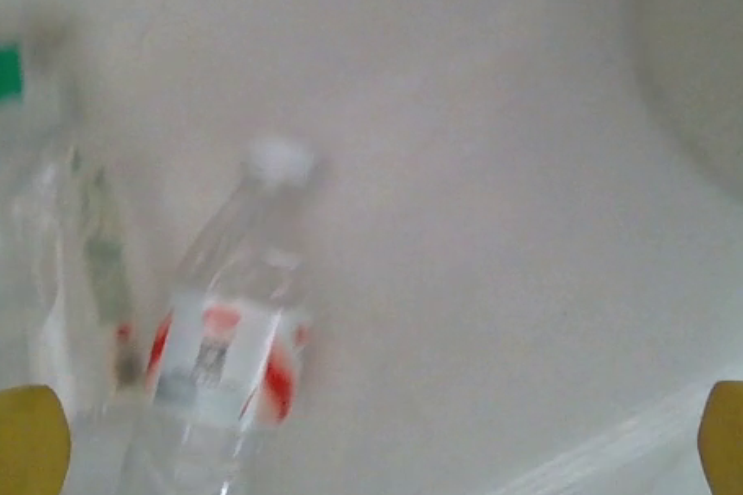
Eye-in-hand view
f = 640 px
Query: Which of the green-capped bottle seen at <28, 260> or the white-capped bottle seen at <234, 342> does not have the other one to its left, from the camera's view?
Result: the green-capped bottle
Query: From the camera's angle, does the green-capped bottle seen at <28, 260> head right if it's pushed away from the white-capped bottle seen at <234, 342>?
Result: no
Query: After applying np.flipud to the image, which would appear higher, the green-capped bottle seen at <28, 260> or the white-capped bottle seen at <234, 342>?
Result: the white-capped bottle
